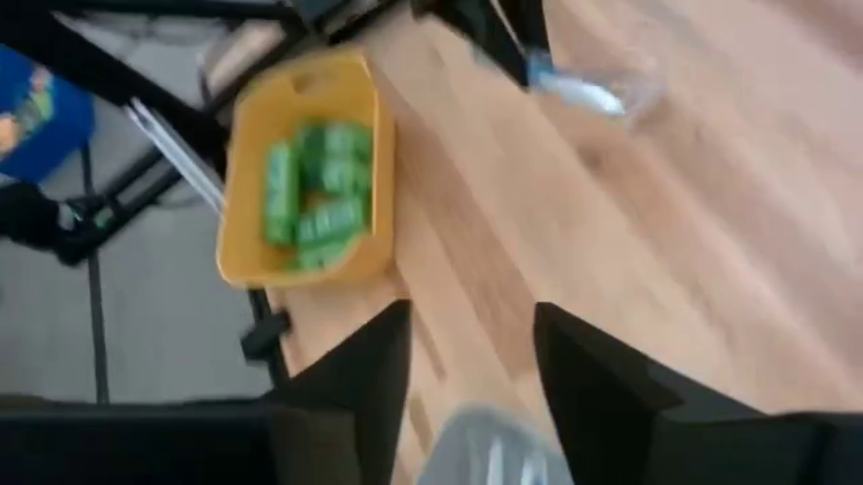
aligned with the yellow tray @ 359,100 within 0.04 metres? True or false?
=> false
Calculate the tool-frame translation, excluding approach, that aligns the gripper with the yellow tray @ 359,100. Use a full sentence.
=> In the end effector's frame, pointing the fingers straight at the yellow tray @ 359,100 calls for a shift of 0.082 metres left and 0.038 metres up.
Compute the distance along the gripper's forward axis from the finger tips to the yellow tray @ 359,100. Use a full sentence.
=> The approach depth from the fingertips to the yellow tray @ 359,100 is about 0.348 metres.
